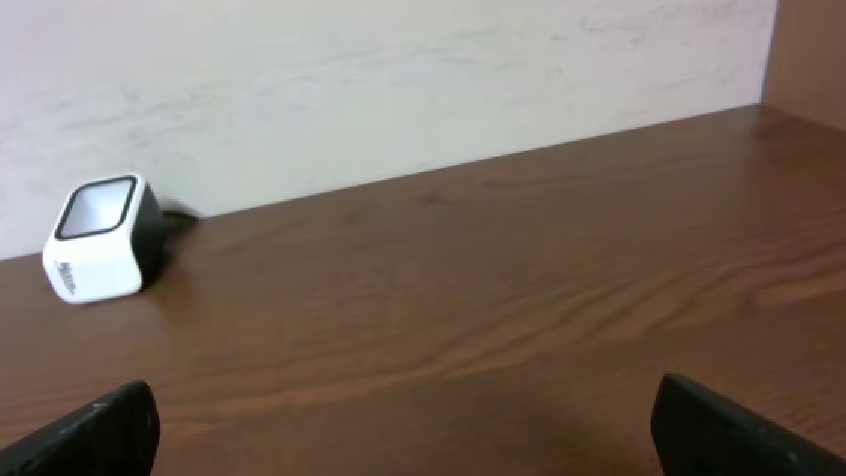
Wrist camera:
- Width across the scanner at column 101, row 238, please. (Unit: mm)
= 124
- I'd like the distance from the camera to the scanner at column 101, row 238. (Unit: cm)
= 44.9
